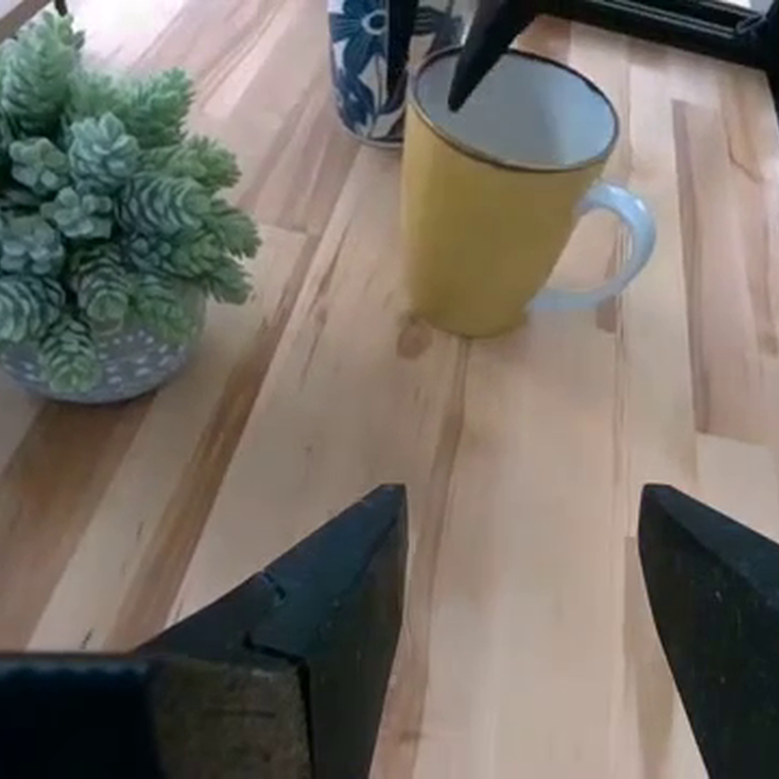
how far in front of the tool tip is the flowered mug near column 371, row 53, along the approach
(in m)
0.36 metres more.
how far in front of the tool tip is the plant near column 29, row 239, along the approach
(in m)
0.12 metres more.
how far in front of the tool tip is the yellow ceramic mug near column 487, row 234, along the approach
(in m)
0.22 metres more.
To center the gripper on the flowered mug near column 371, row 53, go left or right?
The flowered mug near column 371, row 53? left.
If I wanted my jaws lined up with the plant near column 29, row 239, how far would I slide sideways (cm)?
Just about 15 centimetres to the left.
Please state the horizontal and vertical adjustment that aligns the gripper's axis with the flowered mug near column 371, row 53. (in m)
You'd move 0.07 metres to the left and 0.10 metres up.
